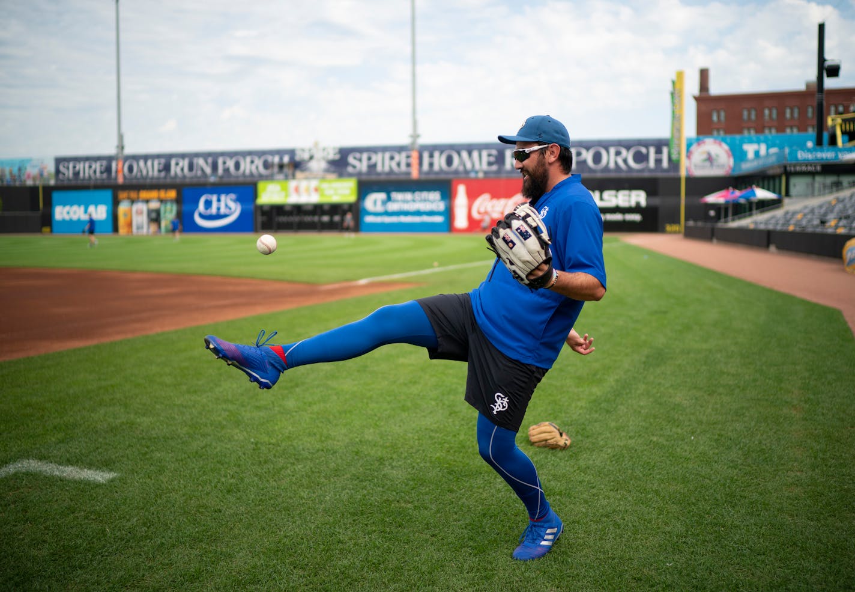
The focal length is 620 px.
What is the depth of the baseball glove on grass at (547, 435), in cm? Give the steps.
Edges: (528, 434), (570, 439)
Physical size ≈ 32.3 cm
Size in pixels = √((570 - 528)² + (439 - 434)²) = 42 px
Distance = focal length · physical size / size in pixels = 620 · 32.3 / 42 = 476.8 cm
